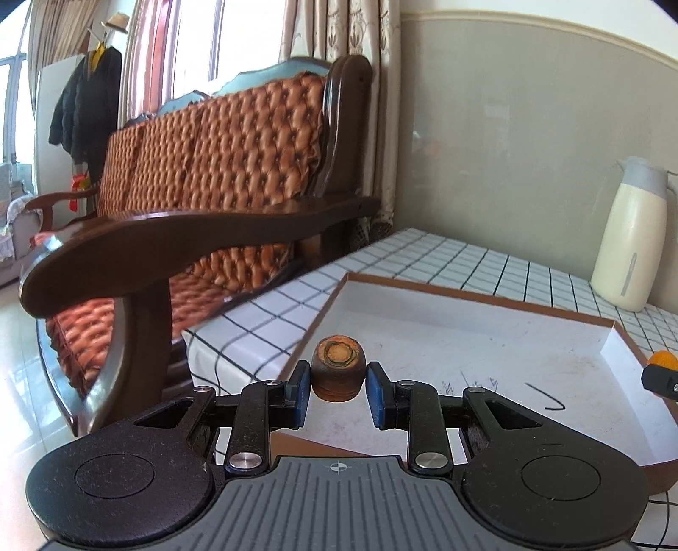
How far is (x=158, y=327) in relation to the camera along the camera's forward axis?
35.5 centimetres

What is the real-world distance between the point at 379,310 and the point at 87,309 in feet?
1.923

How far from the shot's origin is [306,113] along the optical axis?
0.599 m

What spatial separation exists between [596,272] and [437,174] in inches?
16.42

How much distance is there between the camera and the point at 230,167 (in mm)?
726

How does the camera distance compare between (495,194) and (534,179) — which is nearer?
(534,179)

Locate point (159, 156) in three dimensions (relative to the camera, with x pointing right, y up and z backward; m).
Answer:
(-0.664, 0.505, -0.952)

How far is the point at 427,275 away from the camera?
475mm

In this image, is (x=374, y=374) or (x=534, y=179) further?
(x=534, y=179)

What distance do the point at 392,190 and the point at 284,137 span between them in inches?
11.07

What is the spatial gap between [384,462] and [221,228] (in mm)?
359

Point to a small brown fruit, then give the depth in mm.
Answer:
(337, 373), 131 mm

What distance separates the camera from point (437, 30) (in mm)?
530

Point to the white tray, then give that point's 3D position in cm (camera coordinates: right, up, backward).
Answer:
(466, 339), at (13.3, -4.8, -31.1)

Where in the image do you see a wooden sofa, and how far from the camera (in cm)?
(211, 190), 76.9 cm

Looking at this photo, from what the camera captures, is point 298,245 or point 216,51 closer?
point 298,245

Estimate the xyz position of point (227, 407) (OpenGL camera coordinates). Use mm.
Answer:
(-35, -36, -90)

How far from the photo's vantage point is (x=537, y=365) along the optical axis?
0.888ft

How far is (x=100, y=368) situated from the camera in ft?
1.144

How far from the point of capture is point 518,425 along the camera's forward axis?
0.075m

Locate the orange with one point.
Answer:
[663,358]
